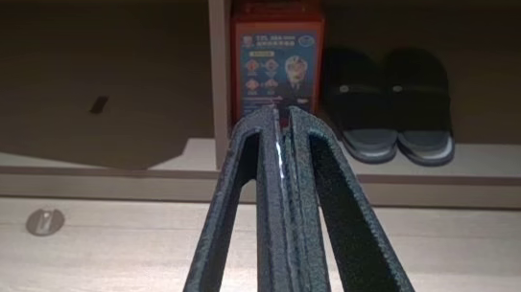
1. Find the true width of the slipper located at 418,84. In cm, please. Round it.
10 centimetres
